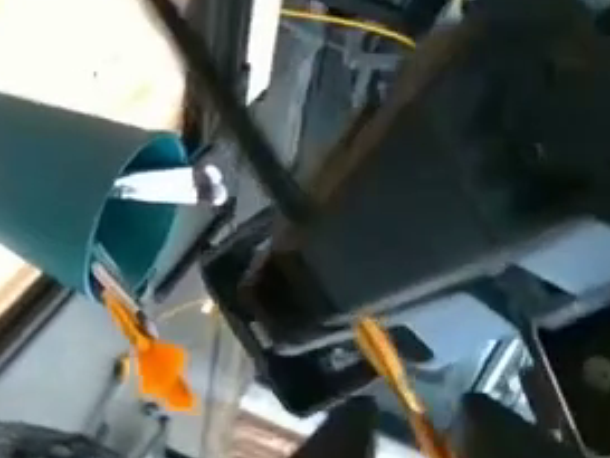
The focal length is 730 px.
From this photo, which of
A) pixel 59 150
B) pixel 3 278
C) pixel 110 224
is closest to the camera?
pixel 59 150

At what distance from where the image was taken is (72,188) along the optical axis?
28.8 centimetres

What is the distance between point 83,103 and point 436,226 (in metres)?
0.384

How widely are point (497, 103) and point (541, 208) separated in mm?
19

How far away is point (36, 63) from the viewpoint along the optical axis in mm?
401

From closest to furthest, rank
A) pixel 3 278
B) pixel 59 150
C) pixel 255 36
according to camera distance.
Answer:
pixel 59 150 → pixel 3 278 → pixel 255 36

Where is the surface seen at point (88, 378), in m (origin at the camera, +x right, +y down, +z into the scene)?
(-0.841, 0.588, 2.842)

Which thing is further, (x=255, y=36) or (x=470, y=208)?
(x=255, y=36)

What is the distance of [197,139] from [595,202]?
51.9 cm

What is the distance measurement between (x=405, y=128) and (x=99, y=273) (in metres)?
0.204

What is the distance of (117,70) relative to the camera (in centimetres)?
47.9

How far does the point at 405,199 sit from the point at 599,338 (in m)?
0.082

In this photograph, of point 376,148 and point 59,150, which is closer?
point 376,148

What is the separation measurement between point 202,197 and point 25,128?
3.32 inches

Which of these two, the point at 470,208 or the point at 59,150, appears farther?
the point at 59,150

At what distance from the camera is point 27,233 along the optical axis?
11.67 inches

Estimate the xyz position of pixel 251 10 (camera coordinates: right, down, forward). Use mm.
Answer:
(-41, -174, 600)

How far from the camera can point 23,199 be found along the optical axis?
11.59 inches

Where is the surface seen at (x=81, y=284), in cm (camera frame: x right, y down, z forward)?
(-8.9, 2.3, 29.7)

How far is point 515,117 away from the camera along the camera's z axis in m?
0.124

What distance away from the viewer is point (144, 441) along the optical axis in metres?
3.557

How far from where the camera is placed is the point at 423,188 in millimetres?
113

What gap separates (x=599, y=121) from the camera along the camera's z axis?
123 mm
